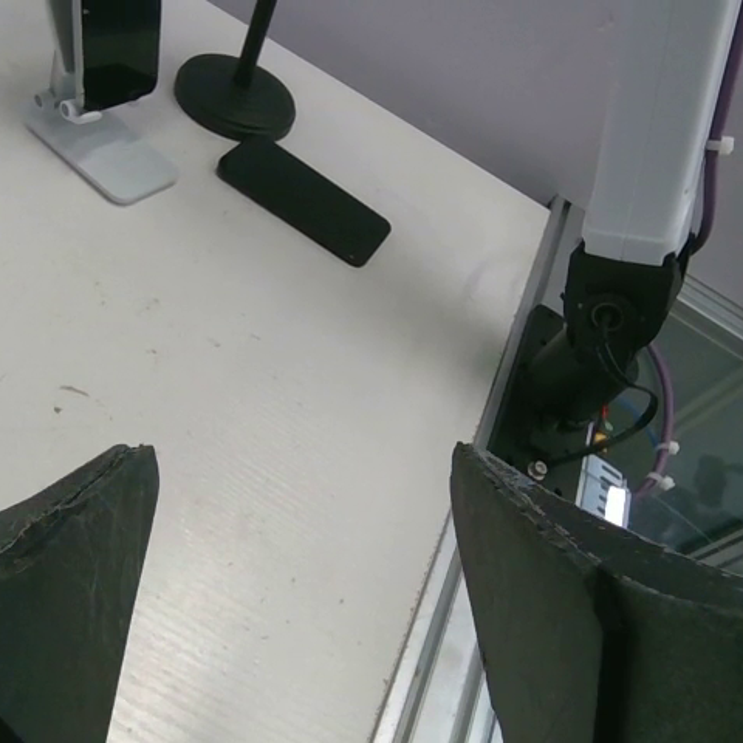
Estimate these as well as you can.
* **the phone at (259, 169) long side:** 14.5 centimeters
* **the phone at (259, 169) camera range:** 55.9 centimeters
